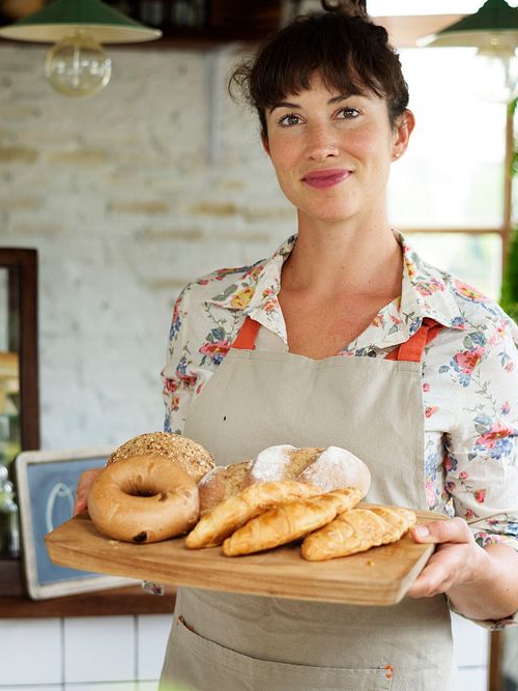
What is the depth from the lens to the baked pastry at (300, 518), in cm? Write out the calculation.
Edge pixels: (221, 545), (361, 498)
Actual span parallel to the image plane ≈ 14.8 cm
Apparent span = √((361 − 221)² + (545 − 498)²) = 148 px
Focal length ≈ 1040 px
Distance from the camera = focal length × actual span ÷ apparent span = 1040 × 14.8 ÷ 148 = 104.0 cm
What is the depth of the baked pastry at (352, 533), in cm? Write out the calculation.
Edge pixels: (300, 546), (416, 514)
Actual span parallel to the image plane ≈ 12.1 cm
Apparent span = √((416 − 300)² + (546 − 514)²) = 120 px
Distance from the camera = focal length × actual span ÷ apparent span = 1040 × 12.1 ÷ 120 = 104.9 cm
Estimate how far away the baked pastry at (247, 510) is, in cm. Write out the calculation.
Edge pixels: (185, 546), (303, 484)
Actual span parallel to the image plane ≈ 13.6 cm
Apparent span = √((303 − 185)² + (546 − 484)²) = 133 px
Distance from the camera = focal length × actual span ÷ apparent span = 1040 × 13.6 ÷ 133 = 106.3 cm
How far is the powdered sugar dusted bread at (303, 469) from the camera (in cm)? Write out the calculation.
Edge pixels: (251, 460), (371, 474)
Actual span parallel to the image plane ≈ 14.2 cm
Apparent span = √((371 − 251)² + (474 − 460)²) = 121 px
Distance from the camera = focal length × actual span ÷ apparent span = 1040 × 14.2 ÷ 121 = 122.0 cm
